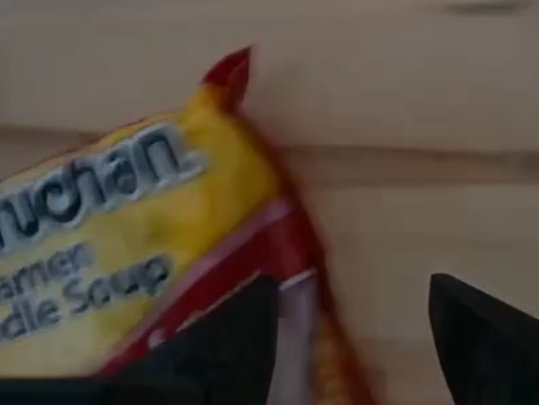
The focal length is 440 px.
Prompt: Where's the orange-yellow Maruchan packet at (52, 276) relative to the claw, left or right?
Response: left

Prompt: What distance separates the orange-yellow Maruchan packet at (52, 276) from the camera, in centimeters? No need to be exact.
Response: 10

